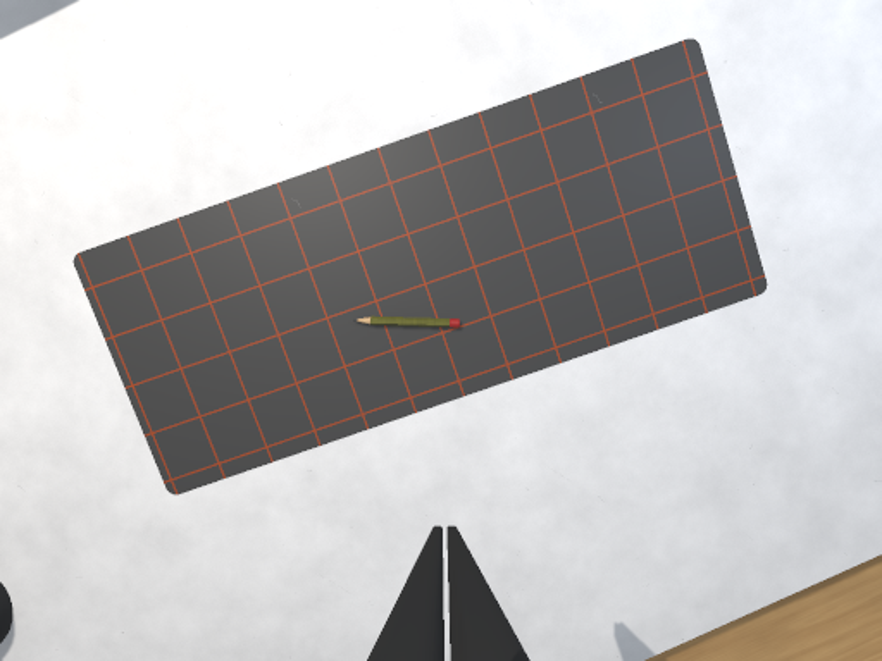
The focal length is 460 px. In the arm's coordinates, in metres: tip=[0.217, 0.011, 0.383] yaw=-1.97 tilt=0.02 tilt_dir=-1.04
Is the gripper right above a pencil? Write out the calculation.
Pencil: pixel (410, 321)
Where the gripper would land: (436, 361)
Error right in the picture ≈ -0.021 m
Error up in the picture ≈ 0.037 m
Picture right, in the arm's axes = (cos(yaw), sin(yaw)) = (cos(-1.97), sin(-1.97)) = (-0.389, -0.921)
Picture up, in the arm's axes = (-sin(yaw), cos(yaw)) = (0.921, -0.389)
Move = error right × picture right + error up × picture up = -0.021 × (-0.389, -0.921) + 0.037 × (0.921, -0.389) = (0.042, 0.005) m
New position = tip + move = (0.217, 0.011) + (0.042, 0.005) = (0.259, 0.016) m
Length of the move = √(0.042² + 0.005²) = 0.042 m
Lined up (within 0.02 m)? 0.042 ≥ 0.02, so no
